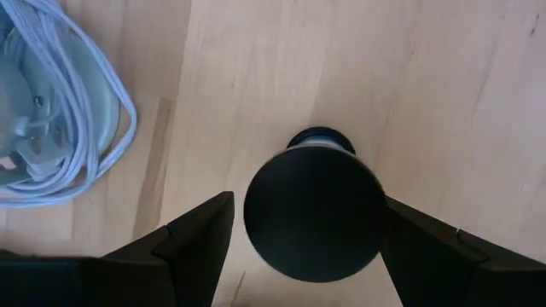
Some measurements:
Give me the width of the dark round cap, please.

about 45 mm

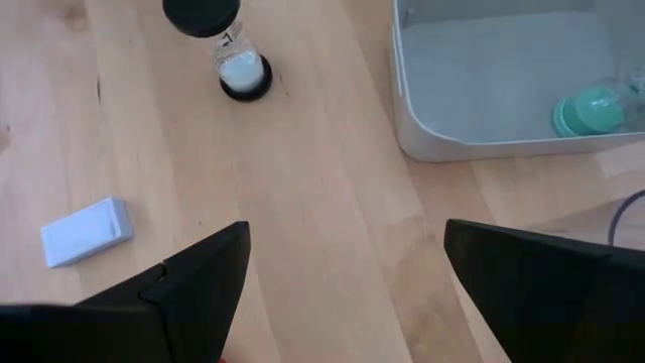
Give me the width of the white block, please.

about 36 mm

